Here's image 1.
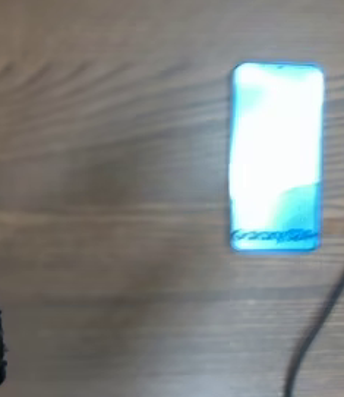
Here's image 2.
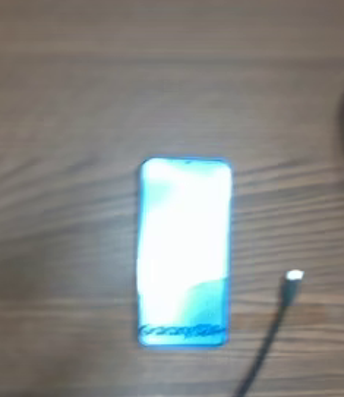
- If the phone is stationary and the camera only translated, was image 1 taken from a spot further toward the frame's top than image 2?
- no
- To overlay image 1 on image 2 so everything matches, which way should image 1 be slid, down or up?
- down
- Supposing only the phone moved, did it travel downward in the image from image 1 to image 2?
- yes
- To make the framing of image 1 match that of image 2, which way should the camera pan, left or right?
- right
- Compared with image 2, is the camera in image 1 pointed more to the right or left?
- left
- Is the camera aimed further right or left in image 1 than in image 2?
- left
